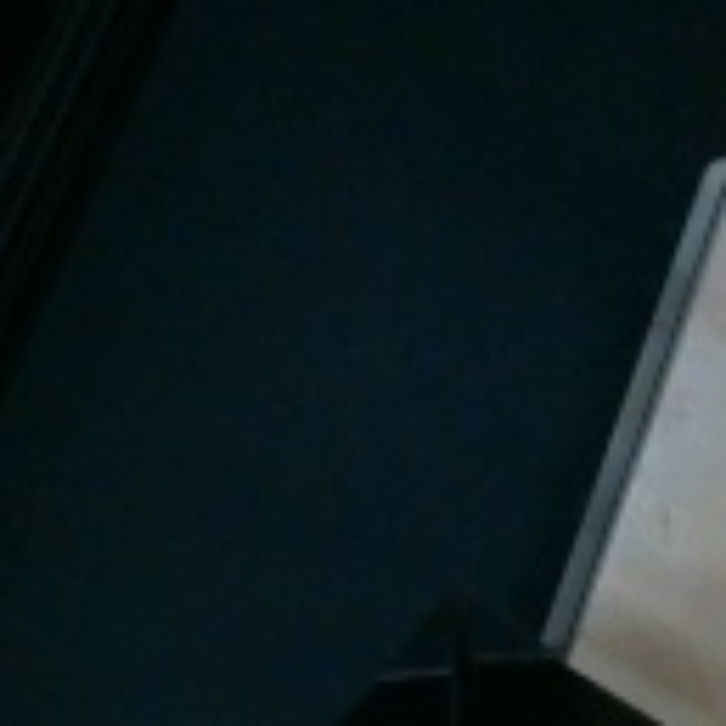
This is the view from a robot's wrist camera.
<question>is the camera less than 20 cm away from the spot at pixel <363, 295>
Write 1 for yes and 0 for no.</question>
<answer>0</answer>
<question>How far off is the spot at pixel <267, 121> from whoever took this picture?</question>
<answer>29.1 cm</answer>
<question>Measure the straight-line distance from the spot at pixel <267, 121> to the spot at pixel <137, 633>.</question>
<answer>12.7 cm</answer>
